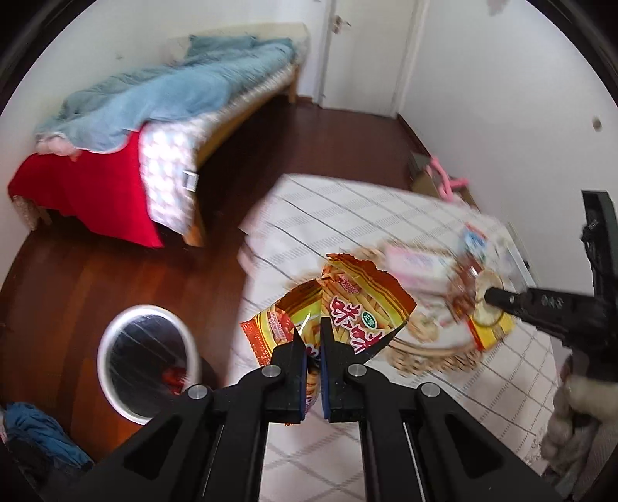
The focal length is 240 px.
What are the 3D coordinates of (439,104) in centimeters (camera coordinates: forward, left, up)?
(128.1, -95.8, 116.7)

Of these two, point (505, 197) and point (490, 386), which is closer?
point (490, 386)

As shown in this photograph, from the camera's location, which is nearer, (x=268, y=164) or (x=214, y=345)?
(x=214, y=345)

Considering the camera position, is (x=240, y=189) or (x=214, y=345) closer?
(x=214, y=345)

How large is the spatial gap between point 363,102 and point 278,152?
56.50 inches

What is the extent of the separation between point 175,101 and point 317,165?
3.064 ft

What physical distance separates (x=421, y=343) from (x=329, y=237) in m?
0.203

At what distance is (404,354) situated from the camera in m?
0.258

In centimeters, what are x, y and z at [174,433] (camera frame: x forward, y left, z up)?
(4.7, 4.0, -5.0)

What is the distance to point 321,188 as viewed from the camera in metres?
0.434

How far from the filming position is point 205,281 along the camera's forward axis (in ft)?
2.573

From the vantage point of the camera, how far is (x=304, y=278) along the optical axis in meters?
0.310

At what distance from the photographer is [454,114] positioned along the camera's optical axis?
1.105 m

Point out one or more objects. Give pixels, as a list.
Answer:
- door [367, 50]
- dark wood floor [69, 294]

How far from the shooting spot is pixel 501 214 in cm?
78.2

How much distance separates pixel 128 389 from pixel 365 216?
62.7 centimetres

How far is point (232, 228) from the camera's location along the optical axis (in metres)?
0.943

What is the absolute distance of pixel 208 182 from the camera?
1.117 metres
